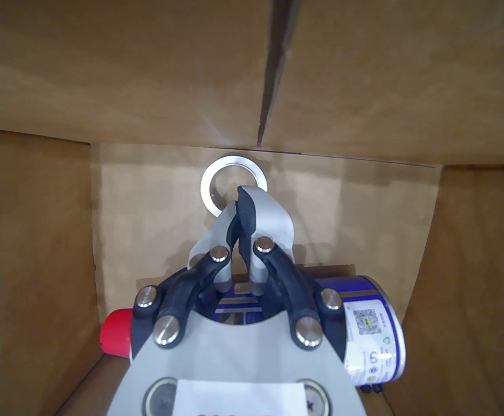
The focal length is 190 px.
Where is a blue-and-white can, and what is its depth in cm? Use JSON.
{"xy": [370, 327], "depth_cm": 9.8}
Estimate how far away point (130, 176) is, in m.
0.155
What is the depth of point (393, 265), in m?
0.152
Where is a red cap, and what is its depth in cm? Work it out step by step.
Pixel: (114, 333)
Opposite edges: (114, 355), (116, 310)
Apparent span = sqrt((116 - 114)^2 + (355 - 310)^2) = 45 px
Physical span ≈ 3.2 cm
Depth = focal length * physical span / apparent span = 190 * 3.2 / 45 = 13.5 cm
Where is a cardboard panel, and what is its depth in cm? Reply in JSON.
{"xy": [47, 216], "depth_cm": 12.5}
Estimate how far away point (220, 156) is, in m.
0.147
